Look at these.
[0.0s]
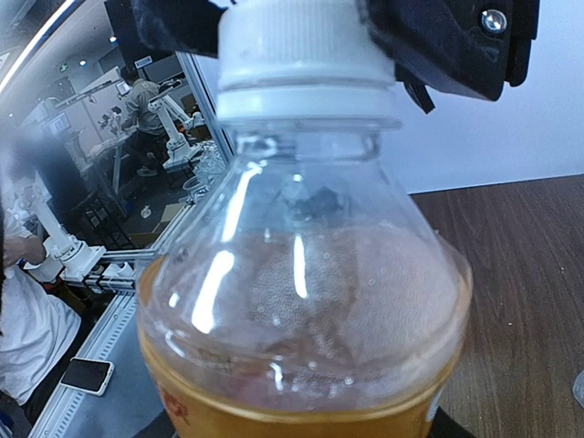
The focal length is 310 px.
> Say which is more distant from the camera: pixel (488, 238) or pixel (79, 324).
pixel (79, 324)
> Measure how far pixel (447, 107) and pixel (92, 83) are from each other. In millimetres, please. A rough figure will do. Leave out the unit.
4375
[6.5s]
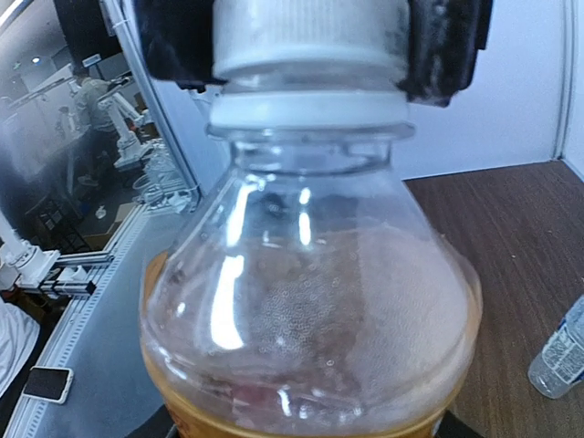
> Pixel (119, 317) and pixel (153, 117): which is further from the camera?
pixel (153, 117)
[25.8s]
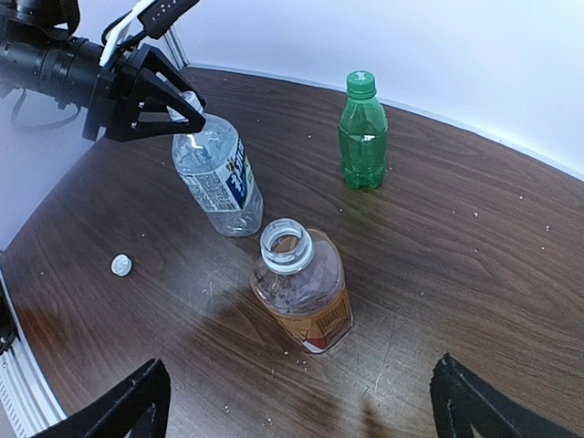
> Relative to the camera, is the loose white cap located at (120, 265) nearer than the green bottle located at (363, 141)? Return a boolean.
False
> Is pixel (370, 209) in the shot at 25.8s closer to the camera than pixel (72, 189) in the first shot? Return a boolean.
True
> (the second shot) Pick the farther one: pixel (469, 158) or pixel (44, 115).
pixel (44, 115)
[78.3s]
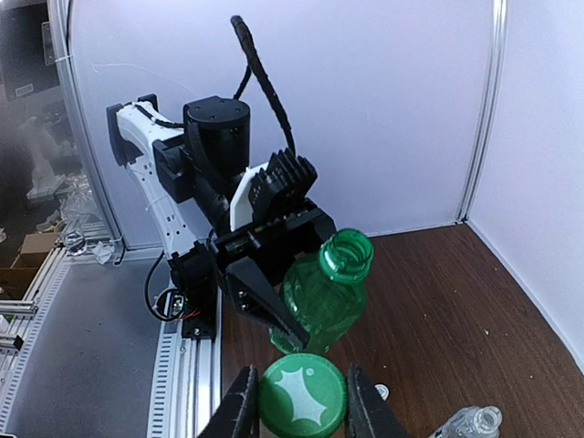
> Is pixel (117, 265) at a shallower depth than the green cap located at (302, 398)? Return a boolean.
False
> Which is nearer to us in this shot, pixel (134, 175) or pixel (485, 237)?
pixel (134, 175)
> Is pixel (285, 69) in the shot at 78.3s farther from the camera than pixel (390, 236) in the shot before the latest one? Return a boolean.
True
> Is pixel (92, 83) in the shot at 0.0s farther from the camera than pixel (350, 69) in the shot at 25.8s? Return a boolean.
True
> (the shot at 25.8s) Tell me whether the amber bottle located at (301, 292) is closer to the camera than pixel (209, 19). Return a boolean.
True
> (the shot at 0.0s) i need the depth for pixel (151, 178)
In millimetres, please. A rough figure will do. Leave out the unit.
3587
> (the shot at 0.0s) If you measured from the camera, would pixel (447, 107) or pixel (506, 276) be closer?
pixel (506, 276)
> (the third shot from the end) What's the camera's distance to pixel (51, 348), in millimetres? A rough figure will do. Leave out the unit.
524
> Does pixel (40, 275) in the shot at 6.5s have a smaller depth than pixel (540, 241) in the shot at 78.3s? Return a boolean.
False
